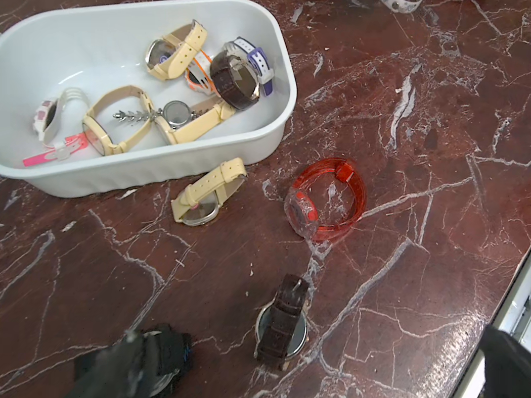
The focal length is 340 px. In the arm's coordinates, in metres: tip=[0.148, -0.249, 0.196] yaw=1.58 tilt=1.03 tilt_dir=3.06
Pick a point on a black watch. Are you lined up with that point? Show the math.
Black watch: at (169, 355)
Spot straight below the gripper: (283, 366)
Offset right in the picture ≈ -0.072 m
Offset up in the picture ≈ 0.005 m
Picture right, in the arm's axes = (cos(yaw), sin(yaw)) = (cos(1.58), sin(1.58)) = (-0.009, 1.000)
Picture up, in the arm's axes = (-sin(yaw), cos(yaw)) = (-1.000, -0.009)
Move = offset right × picture right + offset up × picture up = -0.072 × (-0.009, 1.000) + 0.005 × (-1.000, -0.009) = (-0.004, -0.072) m
Target = tip + move = (0.148, -0.249) + (-0.004, -0.072) = (0.144, -0.321) m
Length of the move = √((-0.004)² + (-0.072)²) = 0.072 m
Lined up (within 0.02 m)? 0.072 ≥ 0.02, so no
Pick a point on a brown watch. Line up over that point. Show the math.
Brown watch: at (283, 320)
Spot straight below the gripper: (283, 366)
Offset right in the picture ≈ -0.003 m
Offset up in the picture ≈ 0.022 m
Picture right, in the arm's axes = (cos(yaw), sin(yaw)) = (cos(1.58), sin(1.58)) = (-0.009, 1.000)
Picture up, in the arm's axes = (-sin(yaw), cos(yaw)) = (-1.000, -0.009)
Move = offset right × picture right + offset up × picture up = -0.003 × (-0.009, 1.000) + 0.022 × (-1.000, -0.009) = (-0.022, -0.003) m
Target = tip + move = (0.148, -0.249) + (-0.022, -0.003) = (0.126, -0.252) m
Length of the move = √((-0.022)² + (-0.003)²) = 0.022 m
Lined up before moving (within 0.02 m)? 0.022 ≥ 0.02, so no
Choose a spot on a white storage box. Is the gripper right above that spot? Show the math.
White storage box: at (126, 173)
Spot straight below the gripper: (283, 366)
Offset right in the picture ≈ -0.135 m
Offset up in the picture ≈ 0.127 m
Picture right, in the arm's axes = (cos(yaw), sin(yaw)) = (cos(1.58), sin(1.58)) = (-0.009, 1.000)
Picture up, in the arm's axes = (-sin(yaw), cos(yaw)) = (-1.000, -0.009)
Move = offset right × picture right + offset up × picture up = -0.135 × (-0.009, 1.000) + 0.127 × (-1.000, -0.009) = (-0.126, -0.136) m
Target = tip + move = (0.148, -0.249) + (-0.126, -0.136) = (0.022, -0.385) m
Length of the move = √((-0.126)² + (-0.136)²) = 0.185 m
Lined up (within 0.02 m)? 0.185 ≥ 0.02, so no
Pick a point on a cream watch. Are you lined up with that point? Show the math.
Cream watch: at (207, 194)
Spot straight below the gripper: (283, 366)
Offset right in the picture ≈ -0.068 m
Offset up in the picture ≈ 0.114 m
Picture right, in the arm's axes = (cos(yaw), sin(yaw)) = (cos(1.58), sin(1.58)) = (-0.009, 1.000)
Picture up, in the arm's axes = (-sin(yaw), cos(yaw)) = (-1.000, -0.009)
Move = offset right × picture right + offset up × picture up = -0.068 × (-0.009, 1.000) + 0.114 × (-1.000, -0.009) = (-0.113, -0.069) m
Target = tip + move = (0.148, -0.249) + (-0.113, -0.069) = (0.035, -0.318) m
Length of the move = √((-0.113)² + (-0.069)²) = 0.132 m
Lined up (within 0.02 m)? 0.132 ≥ 0.02, so no
